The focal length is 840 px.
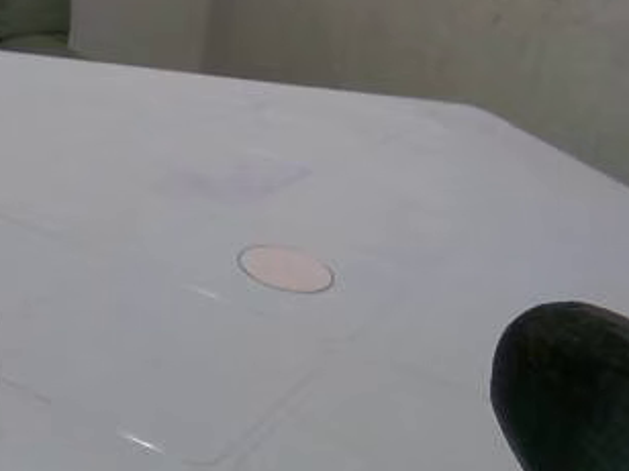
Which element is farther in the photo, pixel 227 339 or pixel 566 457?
pixel 227 339

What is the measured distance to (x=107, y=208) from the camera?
0.452 m

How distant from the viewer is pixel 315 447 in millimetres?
302

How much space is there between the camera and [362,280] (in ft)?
1.468

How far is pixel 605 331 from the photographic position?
93 millimetres

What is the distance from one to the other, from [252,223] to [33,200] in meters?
0.125

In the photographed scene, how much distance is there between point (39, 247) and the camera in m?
0.389

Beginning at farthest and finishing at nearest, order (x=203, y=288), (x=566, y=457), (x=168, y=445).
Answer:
(x=203, y=288)
(x=168, y=445)
(x=566, y=457)

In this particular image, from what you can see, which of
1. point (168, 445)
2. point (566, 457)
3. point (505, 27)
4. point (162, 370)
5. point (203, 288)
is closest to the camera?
point (566, 457)

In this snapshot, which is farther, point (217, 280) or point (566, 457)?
point (217, 280)

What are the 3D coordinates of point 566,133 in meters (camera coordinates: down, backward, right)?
(-0.110, -0.956, 0.270)

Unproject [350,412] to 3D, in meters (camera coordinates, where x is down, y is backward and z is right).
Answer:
(0.069, -0.327, 0.013)

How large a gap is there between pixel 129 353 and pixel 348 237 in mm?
201

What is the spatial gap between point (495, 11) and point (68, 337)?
83.9 cm

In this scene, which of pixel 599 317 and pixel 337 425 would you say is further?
pixel 337 425

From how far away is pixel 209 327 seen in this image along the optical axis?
1.188ft

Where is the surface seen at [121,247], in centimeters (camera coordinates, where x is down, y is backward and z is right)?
(0.6, -41.1, -9.7)

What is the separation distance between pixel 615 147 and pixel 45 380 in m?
0.756

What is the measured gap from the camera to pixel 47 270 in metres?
0.372

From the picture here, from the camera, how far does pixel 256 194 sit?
20.90 inches

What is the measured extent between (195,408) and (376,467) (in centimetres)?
6.9

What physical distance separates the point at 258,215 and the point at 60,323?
184 mm

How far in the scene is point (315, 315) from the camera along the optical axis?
0.397 m
